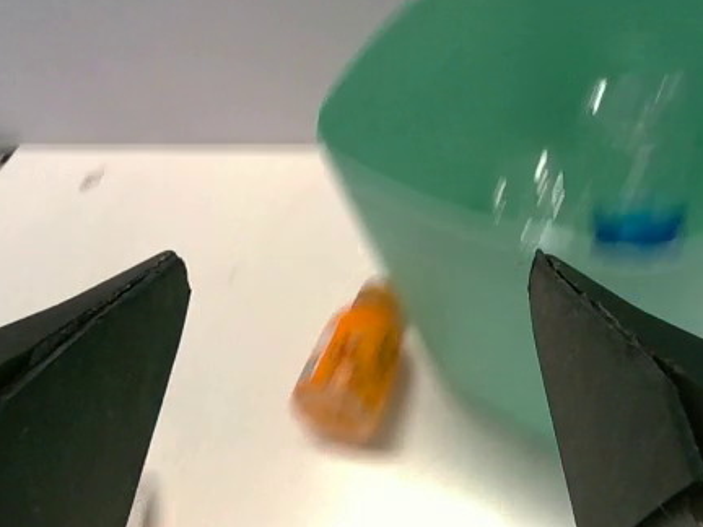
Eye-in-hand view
You're trying to reach the orange bottle at (345,384). Move left or right?
A: left
B: right
-> A
